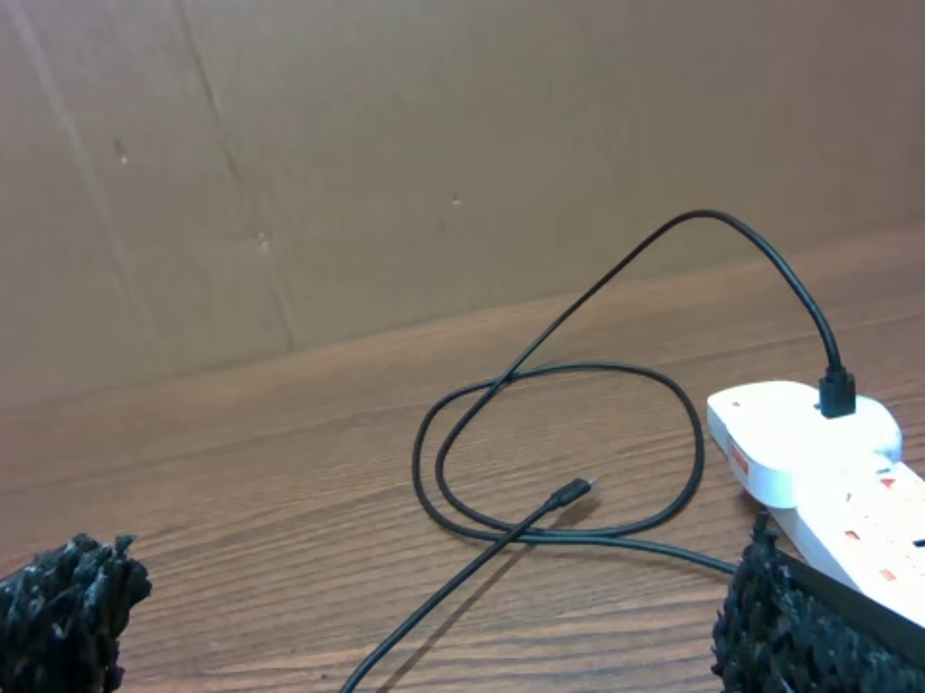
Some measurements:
(1) Relative to my fingertips, how far to the side is the connector at pixel (837,384)?
A: right: 18 centimetres
B: left: 18 centimetres
Solution: A: right: 18 centimetres
(2) Give the along-axis distance from the fingertip plane to the connector at pixel (837,384).
A: 39 centimetres
B: 18 centimetres
Solution: B: 18 centimetres
